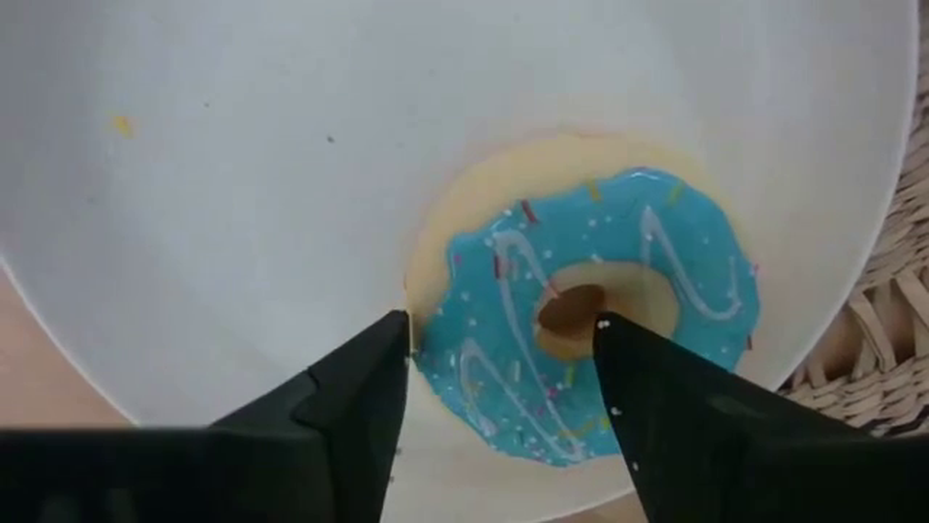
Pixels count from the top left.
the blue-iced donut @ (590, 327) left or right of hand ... right
